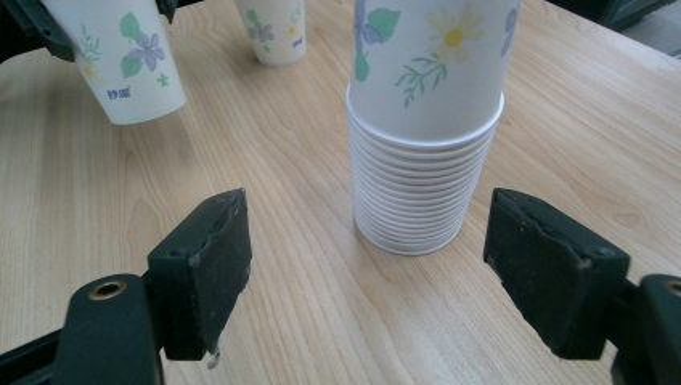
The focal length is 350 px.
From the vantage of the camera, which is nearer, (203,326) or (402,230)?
(203,326)

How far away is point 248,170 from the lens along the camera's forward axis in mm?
269

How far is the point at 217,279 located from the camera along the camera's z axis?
0.254 feet

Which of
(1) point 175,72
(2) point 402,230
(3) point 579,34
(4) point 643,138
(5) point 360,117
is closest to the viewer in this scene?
(5) point 360,117

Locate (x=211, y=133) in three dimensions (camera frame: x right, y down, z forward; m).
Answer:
(-0.110, -0.051, 0.299)

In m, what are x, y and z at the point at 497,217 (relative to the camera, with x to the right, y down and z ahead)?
(0.043, 0.007, 0.094)

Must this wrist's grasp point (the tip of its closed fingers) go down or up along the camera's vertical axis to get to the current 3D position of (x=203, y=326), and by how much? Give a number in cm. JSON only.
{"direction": "down", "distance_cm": 1.9}

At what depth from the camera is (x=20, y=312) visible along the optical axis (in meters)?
0.213

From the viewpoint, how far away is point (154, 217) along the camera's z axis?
0.817 feet

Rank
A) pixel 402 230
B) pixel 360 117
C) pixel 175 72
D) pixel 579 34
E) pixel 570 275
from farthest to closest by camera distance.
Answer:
1. pixel 579 34
2. pixel 175 72
3. pixel 402 230
4. pixel 360 117
5. pixel 570 275

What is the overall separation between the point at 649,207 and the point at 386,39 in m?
0.221

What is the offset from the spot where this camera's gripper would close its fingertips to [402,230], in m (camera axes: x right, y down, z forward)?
(0.026, 0.012, 0.081)

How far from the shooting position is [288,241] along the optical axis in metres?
0.228

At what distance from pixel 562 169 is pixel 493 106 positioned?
145mm

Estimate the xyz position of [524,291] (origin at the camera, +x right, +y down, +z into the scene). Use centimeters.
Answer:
(4.5, 2.4, 8.4)

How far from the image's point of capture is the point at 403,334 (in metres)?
0.187

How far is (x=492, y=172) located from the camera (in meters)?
0.250

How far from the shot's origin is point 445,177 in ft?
0.516

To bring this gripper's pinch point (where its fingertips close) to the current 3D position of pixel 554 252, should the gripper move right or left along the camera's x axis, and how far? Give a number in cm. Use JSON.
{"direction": "right", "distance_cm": 3.6}

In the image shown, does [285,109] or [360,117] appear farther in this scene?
[285,109]

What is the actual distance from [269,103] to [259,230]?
13.7 centimetres

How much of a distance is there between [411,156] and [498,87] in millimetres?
43

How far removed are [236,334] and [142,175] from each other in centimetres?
15.8

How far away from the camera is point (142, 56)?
0.697ft

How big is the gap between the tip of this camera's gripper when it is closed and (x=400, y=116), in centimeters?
4.7

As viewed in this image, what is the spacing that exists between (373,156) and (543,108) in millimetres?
208

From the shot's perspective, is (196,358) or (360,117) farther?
(360,117)
